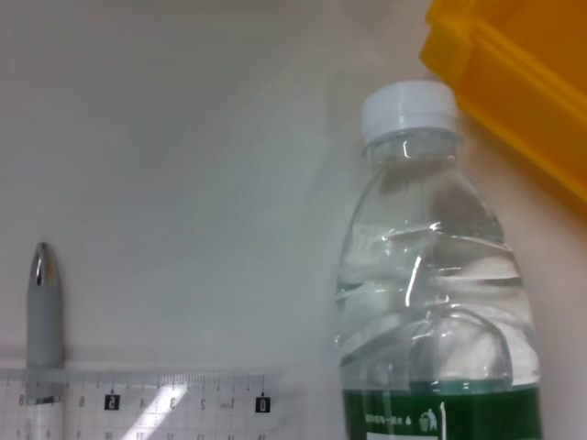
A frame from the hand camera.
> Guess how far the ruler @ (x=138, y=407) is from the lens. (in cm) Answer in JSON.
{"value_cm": 18.6}
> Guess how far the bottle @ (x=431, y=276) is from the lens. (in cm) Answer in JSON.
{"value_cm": 16.4}
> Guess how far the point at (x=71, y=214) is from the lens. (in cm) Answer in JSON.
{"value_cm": 20.8}
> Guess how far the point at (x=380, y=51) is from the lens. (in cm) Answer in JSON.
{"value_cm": 22.5}
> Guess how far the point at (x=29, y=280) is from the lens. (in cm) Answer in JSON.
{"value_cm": 19.9}
